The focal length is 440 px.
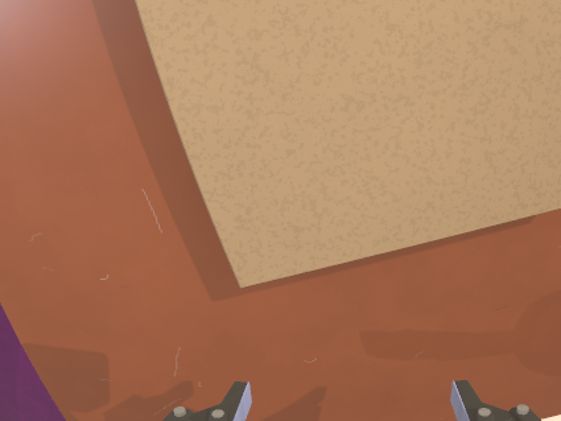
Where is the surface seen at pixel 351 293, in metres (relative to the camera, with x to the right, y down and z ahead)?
(0.037, 0.043, 0.223)

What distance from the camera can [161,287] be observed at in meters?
0.218

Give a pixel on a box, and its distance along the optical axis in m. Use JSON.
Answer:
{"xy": [370, 61], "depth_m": 0.141}

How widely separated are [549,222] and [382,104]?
12.9 cm

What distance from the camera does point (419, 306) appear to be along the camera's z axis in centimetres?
22.9

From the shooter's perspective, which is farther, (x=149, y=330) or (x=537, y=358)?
(x=537, y=358)

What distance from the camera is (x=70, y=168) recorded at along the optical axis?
185 mm

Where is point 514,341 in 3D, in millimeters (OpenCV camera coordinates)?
(151, 84, 247)

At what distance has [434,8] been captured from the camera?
132 millimetres

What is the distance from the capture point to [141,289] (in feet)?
0.717

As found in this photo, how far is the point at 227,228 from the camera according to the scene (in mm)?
172

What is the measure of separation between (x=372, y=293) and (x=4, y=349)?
151.8 centimetres

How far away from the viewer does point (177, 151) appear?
0.184 meters

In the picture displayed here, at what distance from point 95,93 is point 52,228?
0.242 ft

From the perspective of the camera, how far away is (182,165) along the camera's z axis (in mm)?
187

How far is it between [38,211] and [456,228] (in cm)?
19.5
